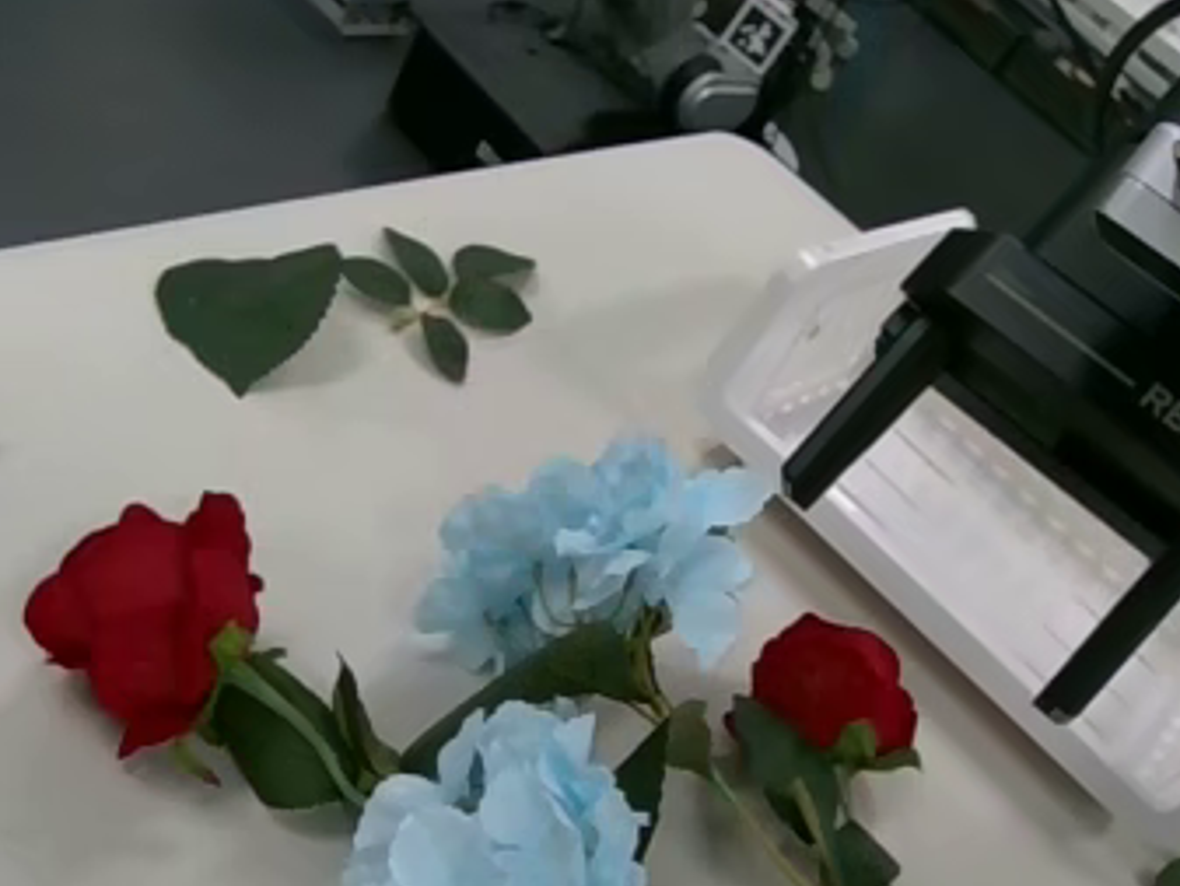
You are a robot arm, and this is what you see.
If the blue flower @ (618, 541) were packed so it is in the same image column as the rose @ (145, 611), would that mean pushing it right? no
If a line-scan sensor read this frame column by column starting from the left edge, which would it capture first, the dark leaf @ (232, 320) or the blue flower @ (618, 541)? the dark leaf
